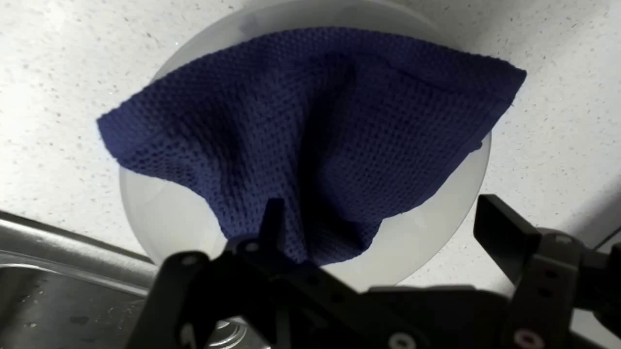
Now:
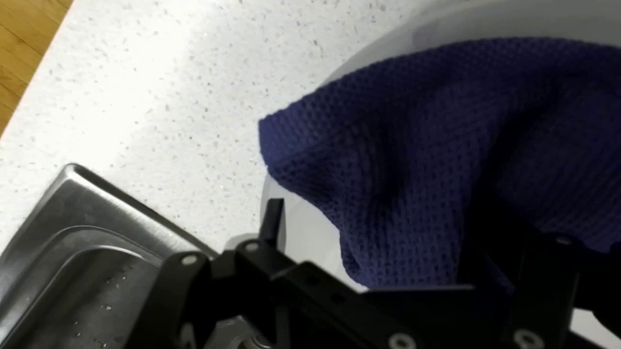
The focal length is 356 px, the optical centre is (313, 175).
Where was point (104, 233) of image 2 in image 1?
out of view
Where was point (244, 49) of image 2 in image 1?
[79, 50]
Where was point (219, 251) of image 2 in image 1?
[121, 245]
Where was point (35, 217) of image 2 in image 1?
out of view
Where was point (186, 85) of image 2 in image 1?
[28, 93]
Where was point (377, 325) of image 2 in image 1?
on the gripper
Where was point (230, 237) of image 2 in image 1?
[123, 229]
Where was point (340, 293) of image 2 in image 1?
on the gripper
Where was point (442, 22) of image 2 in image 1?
[259, 2]
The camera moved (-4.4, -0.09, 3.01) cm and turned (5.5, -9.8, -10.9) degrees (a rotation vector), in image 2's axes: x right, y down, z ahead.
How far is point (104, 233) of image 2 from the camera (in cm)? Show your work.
Match in image 1: out of view, so can't triangulate
Depth by eye ≈ 25.9 cm
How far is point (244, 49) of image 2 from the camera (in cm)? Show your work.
Match in image 1: (79, 50)
Lens distortion: small
Corrected for the turn = (79, 50) rotated by (-5.5, 9.8, 10.9) degrees = (184, 64)
Parallax in x = 184 − 244 = -60 px
Pixels from centre = 184 − 313 = -129 px
Depth = (focal length × move right − pixels from centre × move ahead) ÷ parallax = (356 × (-4.4) − (-129) × 3.01) ÷ (-60) = (-1566.4 − (-388.29)) ÷ (-60) = -1178.11 ÷ (-60) = 19.6 cm
